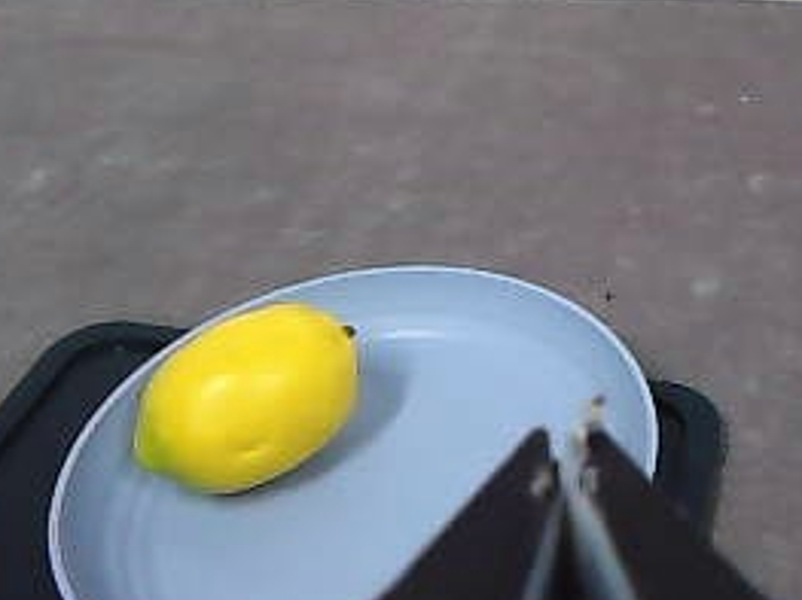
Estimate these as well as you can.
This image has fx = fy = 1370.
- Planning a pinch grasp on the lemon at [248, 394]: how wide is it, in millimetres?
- Approx. 54 mm
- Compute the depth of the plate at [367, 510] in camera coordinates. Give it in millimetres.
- Approx. 463 mm
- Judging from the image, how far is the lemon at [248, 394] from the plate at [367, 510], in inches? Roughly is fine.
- Approx. 2 in
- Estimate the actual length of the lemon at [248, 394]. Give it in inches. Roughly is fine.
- Approx. 3 in
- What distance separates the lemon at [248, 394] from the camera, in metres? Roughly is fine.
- Approx. 0.45 m
